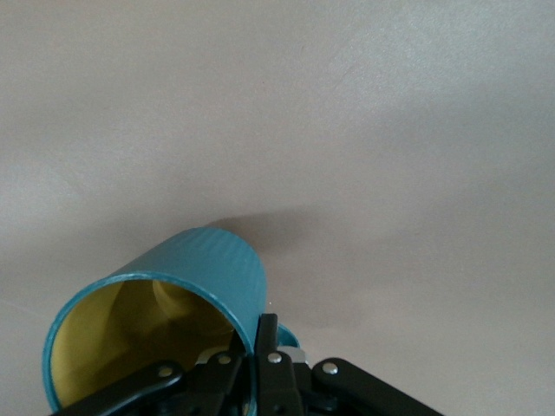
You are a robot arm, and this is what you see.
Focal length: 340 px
Q: Give me the range from the camera to the surface at (215, 215).
[A] 23 centimetres [B] 11 centimetres
A: [A]
Q: Would you say the surface at (381, 63) sits under 40 centimetres away from the camera?
[A] Yes [B] No
A: [A]
Q: Does the surface at (230, 225) appear deeper in the image than the surface at (133, 318)?
[A] No [B] Yes
A: [B]
Q: Depth of the surface at (503, 114) from the viewer?
[A] 54 centimetres [B] 34 centimetres [C] 21 centimetres [D] 13 centimetres
A: [C]
Q: Report the depth value at the surface at (217, 231).
[A] 40 centimetres [B] 77 centimetres [C] 20 centimetres
A: [C]
Q: Could you tell me how far apart the surface at (230, 225) and the surface at (381, 63) really are?
[A] 39 centimetres [B] 24 centimetres [C] 14 centimetres
A: [C]
